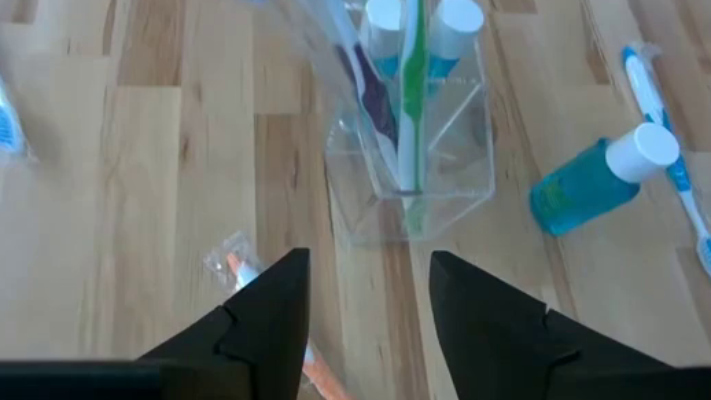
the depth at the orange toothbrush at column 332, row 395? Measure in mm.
228

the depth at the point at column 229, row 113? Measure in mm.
274

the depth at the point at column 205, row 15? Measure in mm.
296

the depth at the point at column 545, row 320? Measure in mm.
71

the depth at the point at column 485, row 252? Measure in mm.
274

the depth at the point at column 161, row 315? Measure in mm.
226

